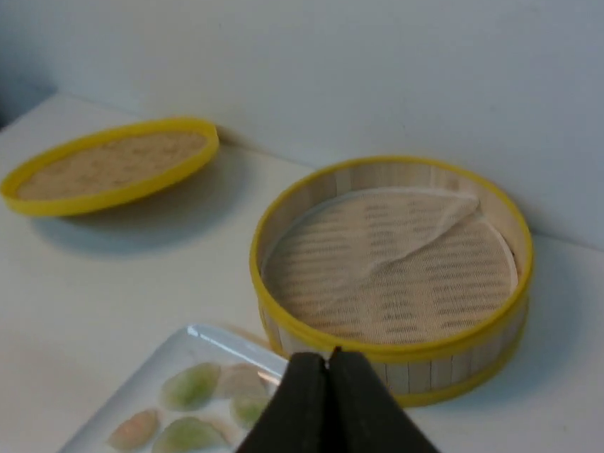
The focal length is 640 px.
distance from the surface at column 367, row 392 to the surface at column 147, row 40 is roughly 32.2 inches
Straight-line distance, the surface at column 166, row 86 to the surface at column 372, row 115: 12.8 inches.
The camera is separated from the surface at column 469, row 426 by 20.7 inches.
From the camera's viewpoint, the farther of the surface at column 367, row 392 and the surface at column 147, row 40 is the surface at column 147, row 40.
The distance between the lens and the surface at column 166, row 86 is 34.8 inches.
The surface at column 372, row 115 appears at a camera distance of 27.9 inches.
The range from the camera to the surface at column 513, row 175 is 25.8 inches.
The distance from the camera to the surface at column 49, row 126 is 40.0 inches.
